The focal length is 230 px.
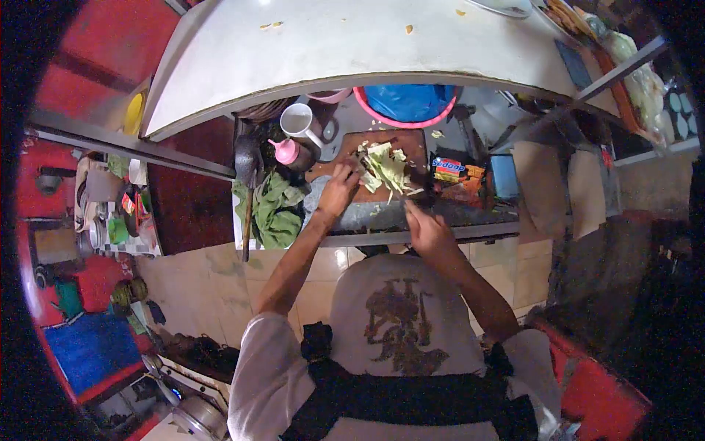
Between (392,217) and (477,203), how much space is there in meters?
0.213

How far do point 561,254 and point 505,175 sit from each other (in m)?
1.498

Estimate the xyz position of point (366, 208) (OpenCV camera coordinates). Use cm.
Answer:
(1.1, -1.1, 55.4)

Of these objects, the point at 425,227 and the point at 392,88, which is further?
the point at 392,88

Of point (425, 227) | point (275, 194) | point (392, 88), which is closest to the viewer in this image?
point (425, 227)

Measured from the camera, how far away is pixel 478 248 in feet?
4.196

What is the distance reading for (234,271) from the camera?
59.13 inches

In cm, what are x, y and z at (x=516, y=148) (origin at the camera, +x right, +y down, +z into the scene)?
(43.6, -18.3, 51.1)

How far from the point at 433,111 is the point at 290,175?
36.7 centimetres

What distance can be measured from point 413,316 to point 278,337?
0.215 metres

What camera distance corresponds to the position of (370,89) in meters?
0.451

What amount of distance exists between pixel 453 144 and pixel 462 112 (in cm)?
10.5

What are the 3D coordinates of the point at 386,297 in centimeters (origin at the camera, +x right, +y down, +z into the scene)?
(4.4, 15.2, 39.1)

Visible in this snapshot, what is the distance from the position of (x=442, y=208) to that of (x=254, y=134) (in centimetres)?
53.0

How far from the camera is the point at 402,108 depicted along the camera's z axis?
0.448 m

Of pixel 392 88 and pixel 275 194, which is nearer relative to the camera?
pixel 392 88

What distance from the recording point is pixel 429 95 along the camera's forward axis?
1.424 ft

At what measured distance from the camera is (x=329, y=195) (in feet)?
1.609

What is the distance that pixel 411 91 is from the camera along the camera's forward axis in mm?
426

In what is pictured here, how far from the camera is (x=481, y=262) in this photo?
1279 mm

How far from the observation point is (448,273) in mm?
375

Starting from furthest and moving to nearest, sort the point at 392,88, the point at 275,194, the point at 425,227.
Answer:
the point at 275,194 > the point at 392,88 > the point at 425,227
